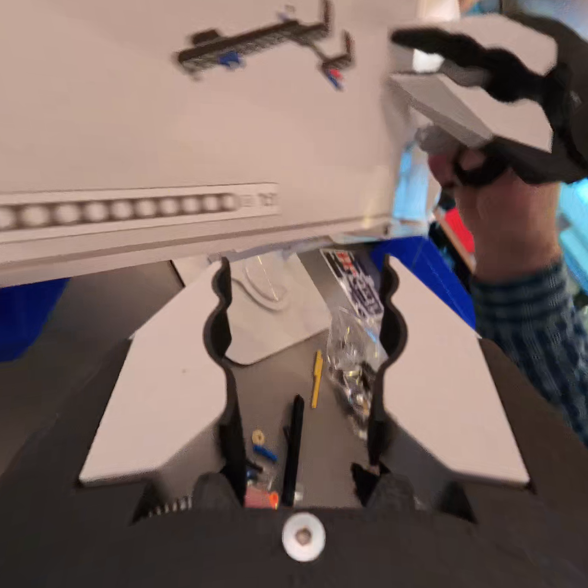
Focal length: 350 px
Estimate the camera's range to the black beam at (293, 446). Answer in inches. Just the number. 11.9
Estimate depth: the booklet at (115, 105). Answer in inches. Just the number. 4.5
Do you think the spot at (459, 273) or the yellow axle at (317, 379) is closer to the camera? yellow axle at (317, 379)
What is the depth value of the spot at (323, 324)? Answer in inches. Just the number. 18.5
